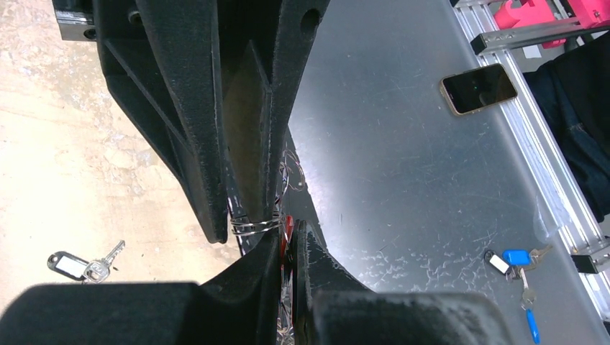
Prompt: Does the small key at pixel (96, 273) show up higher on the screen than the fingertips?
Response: no

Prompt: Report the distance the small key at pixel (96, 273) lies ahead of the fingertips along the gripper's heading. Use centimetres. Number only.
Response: 7.4

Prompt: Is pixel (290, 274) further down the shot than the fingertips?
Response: yes

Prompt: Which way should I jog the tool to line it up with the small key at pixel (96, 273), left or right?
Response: left

